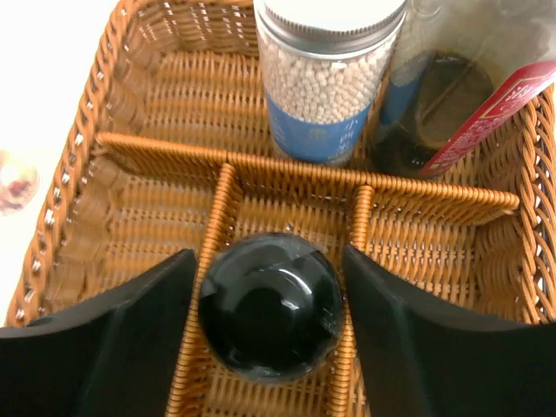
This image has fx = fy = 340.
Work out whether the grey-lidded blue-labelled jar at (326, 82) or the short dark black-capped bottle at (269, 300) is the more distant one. I'd go with the grey-lidded blue-labelled jar.
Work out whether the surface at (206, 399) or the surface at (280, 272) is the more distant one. I'd go with the surface at (206, 399).
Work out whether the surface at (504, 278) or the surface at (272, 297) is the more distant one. I'd go with the surface at (504, 278).
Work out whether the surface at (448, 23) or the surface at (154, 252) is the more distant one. I'd go with the surface at (154, 252).
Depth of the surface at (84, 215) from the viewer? Approximately 221 mm.
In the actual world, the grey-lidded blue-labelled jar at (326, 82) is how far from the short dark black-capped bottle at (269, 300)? Looks like 88 mm.
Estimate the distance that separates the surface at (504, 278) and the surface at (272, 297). I'd say 161 mm.
